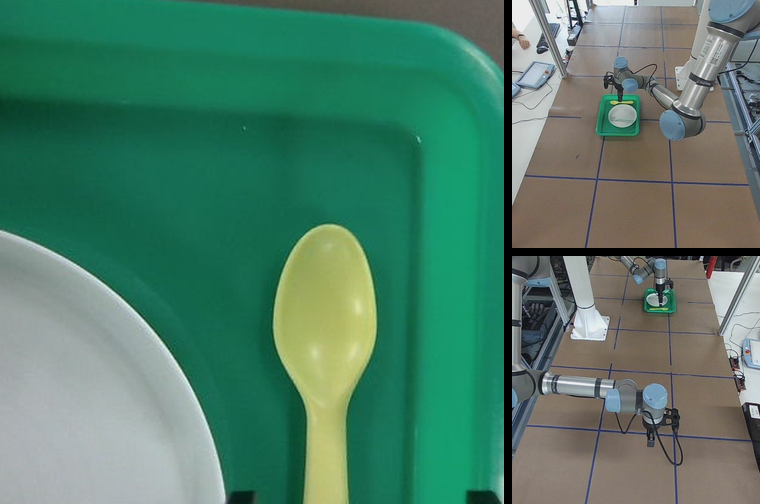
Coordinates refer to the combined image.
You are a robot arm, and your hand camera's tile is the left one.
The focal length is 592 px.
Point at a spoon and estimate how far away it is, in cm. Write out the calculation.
Location: (325, 339)
Endpoints: (283, 364), (367, 364)
Size in the image = 367 - 283 = 84 px
Physical size ≈ 2.6 cm
Distance from the camera = focal length · physical size / size in the image = 592 · 2.6 / 84 = 18.3 cm
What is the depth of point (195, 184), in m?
0.192
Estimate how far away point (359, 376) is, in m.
0.189
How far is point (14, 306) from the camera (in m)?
0.181
